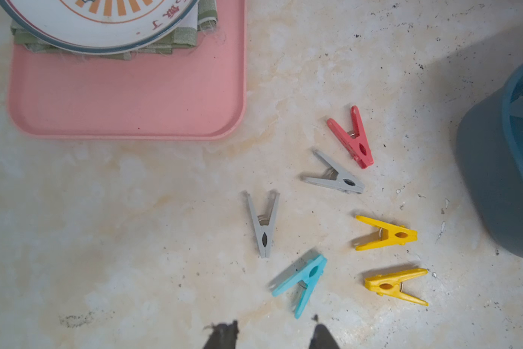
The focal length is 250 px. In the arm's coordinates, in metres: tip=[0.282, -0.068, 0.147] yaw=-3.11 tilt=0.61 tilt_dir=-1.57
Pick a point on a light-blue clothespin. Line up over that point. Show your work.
Light-blue clothespin: at (308, 274)
Going straight down, the gripper lands at: (260, 268)
Offset right in the image ≈ 0.043 m
Offset up in the image ≈ -0.004 m
Image right, in the arm's axes = (cos(yaw), sin(yaw)) = (cos(-3.11), sin(-3.11)) = (-1.000, -0.032)
Image up, in the arm's axes = (-sin(yaw), cos(yaw)) = (0.032, -1.000)
Move = offset right × image right + offset up × image up = 0.043 × (-1.000, -0.032) + (-0.004) × (0.032, -1.000) = (-0.043, 0.003) m
Goal = tip + move = (0.282, -0.068) + (-0.043, 0.003) = (0.239, -0.065) m
Length of the move = √((-0.043)² + 0.003²) = 0.043 m
Lined up to begin with (within 0.02 m)? 0.043 ≥ 0.02, so no
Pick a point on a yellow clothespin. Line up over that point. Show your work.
Yellow clothespin: at (384, 285)
Going straight down, the gripper lands at: (260, 268)
Offset right in the image ≈ 0.112 m
Offset up in the image ≈ -0.015 m
Image right, in the arm's axes = (cos(yaw), sin(yaw)) = (cos(-3.11), sin(-3.11)) = (-1.000, -0.032)
Image up, in the arm's axes = (-sin(yaw), cos(yaw)) = (0.032, -1.000)
Move = offset right × image right + offset up × image up = 0.112 × (-1.000, -0.032) + (-0.015) × (0.032, -1.000) = (-0.112, 0.011) m
Goal = tip + move = (0.282, -0.068) + (-0.112, 0.011) = (0.170, -0.057) m
Length of the move = √((-0.112)² + 0.011²) = 0.113 m
Lined up to begin with (within 0.02 m)? 0.113 ≥ 0.02, so no
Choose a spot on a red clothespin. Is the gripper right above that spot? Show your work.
Red clothespin: at (356, 144)
Going straight down, the gripper lands at: (260, 268)
Offset right in the image ≈ 0.089 m
Offset up in the image ≈ 0.105 m
Image right, in the arm's axes = (cos(yaw), sin(yaw)) = (cos(-3.11), sin(-3.11)) = (-1.000, -0.032)
Image up, in the arm's axes = (-sin(yaw), cos(yaw)) = (0.032, -1.000)
Move = offset right × image right + offset up × image up = 0.089 × (-1.000, -0.032) + 0.105 × (0.032, -1.000) = (-0.086, -0.108) m
Goal = tip + move = (0.282, -0.068) + (-0.086, -0.108) = (0.196, -0.176) m
Length of the move = √((-0.086)² + (-0.108)²) = 0.138 m
Lined up (within 0.02 m)? 0.138 ≥ 0.02, so no
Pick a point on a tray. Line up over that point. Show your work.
Tray: at (155, 96)
Going straight down, the gripper lands at: (260, 268)
Offset right in the image ≈ -0.100 m
Offset up in the image ≈ 0.151 m
Image right, in the arm's axes = (cos(yaw), sin(yaw)) = (cos(-3.11), sin(-3.11)) = (-1.000, -0.032)
Image up, in the arm's axes = (-sin(yaw), cos(yaw)) = (0.032, -1.000)
Move = offset right × image right + offset up × image up = -0.100 × (-1.000, -0.032) + 0.151 × (0.032, -1.000) = (0.105, -0.148) m
Goal = tip + move = (0.282, -0.068) + (0.105, -0.148) = (0.387, -0.216) m
Length of the move = √(0.105² + (-0.148)²) = 0.181 m
Lined up to begin with (within 0.02 m)? 0.181 ≥ 0.02, so no
